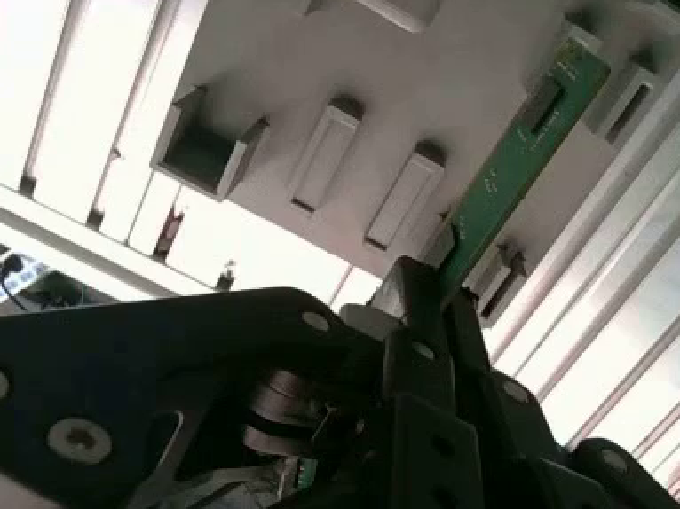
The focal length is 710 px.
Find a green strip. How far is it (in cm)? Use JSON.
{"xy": [567, 91], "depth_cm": 15.5}
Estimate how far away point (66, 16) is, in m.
0.340
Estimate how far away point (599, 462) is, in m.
0.123
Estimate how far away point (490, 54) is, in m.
0.329
